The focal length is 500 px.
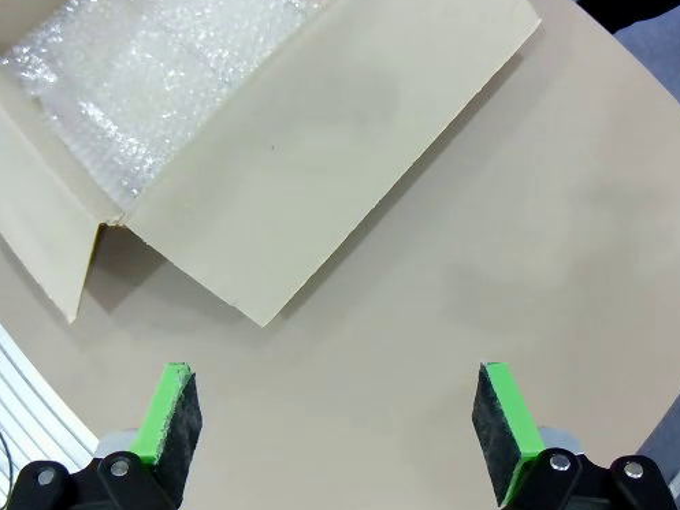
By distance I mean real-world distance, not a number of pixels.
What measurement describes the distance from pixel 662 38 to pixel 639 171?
134.5 cm

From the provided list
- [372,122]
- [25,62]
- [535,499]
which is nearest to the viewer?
[535,499]

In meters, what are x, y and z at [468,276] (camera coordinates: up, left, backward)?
(-0.018, -0.103, -0.387)

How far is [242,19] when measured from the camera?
0.393m

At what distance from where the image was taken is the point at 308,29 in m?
0.304

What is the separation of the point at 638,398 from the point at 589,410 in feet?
0.172

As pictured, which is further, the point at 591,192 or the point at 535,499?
the point at 591,192

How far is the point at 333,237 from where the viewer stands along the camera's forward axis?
1.169 feet

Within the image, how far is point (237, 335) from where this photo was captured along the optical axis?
391mm

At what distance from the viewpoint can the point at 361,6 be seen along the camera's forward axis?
31.1 centimetres

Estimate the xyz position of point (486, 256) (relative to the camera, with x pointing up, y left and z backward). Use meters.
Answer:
(-0.001, -0.118, -0.387)

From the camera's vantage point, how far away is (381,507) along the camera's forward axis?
0.380 metres

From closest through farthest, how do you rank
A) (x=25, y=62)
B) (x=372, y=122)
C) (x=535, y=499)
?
(x=535, y=499) → (x=372, y=122) → (x=25, y=62)

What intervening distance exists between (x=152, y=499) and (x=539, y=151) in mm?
396

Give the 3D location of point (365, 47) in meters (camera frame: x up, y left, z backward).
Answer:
(0.143, -0.017, -0.321)

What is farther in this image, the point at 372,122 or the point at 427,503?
the point at 427,503

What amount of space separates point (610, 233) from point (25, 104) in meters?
0.510

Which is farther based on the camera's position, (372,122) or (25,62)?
(25,62)

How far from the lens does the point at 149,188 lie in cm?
29.9

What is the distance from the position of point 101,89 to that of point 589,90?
0.441m

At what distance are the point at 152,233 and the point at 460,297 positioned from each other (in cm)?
23.7

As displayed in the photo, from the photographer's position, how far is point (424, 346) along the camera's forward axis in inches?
15.17

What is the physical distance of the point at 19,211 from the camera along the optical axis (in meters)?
0.334
